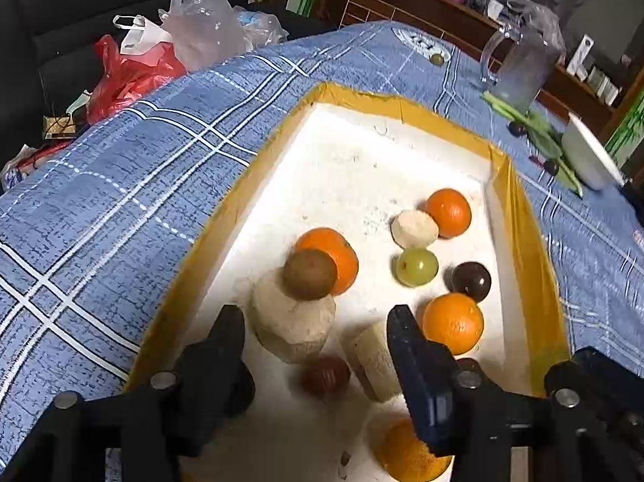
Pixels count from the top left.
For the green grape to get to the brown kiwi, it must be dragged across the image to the left.
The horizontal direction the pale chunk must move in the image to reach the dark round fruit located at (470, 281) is right.
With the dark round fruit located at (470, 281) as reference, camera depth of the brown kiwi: closer.
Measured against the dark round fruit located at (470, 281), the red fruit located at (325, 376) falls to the left in the image.
